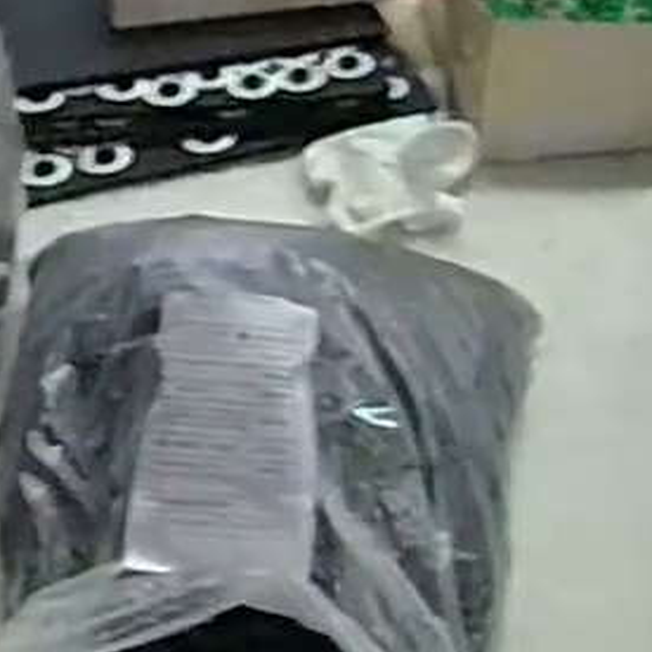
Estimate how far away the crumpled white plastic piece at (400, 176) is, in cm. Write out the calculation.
Opposite edges: (299, 160), (478, 160)
Physical span ≈ 10.3 cm
Apparent span = 478 - 299 = 179 px
Focal length ≈ 1350 px
Distance from the camera = focal length * physical span / apparent span = 1350 * 10.3 / 179 = 77.7 cm
